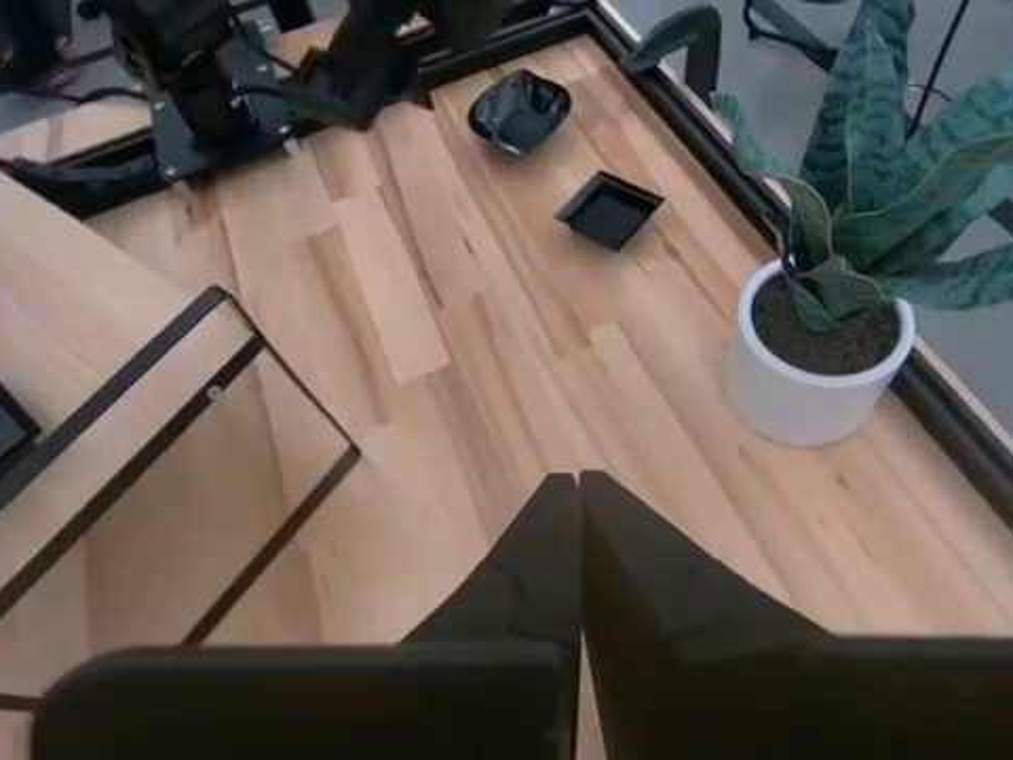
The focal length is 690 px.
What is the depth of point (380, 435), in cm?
46.6
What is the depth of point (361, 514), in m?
0.438
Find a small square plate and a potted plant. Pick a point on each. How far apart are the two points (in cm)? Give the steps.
Small square plate: pixel (610, 207), depth ≈ 53.9 cm
Potted plant: pixel (853, 186), depth ≈ 31.6 cm
Gap in the image plane ≈ 9.4 cm
Depth gap = 53.9 - 31.6 = 22.3 cm
Distance = sqrt(gap in the image plane^2 + depth gap^2) = sqrt(9.4^2 + 22.3^2) = 24.2 cm
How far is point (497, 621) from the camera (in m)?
0.061
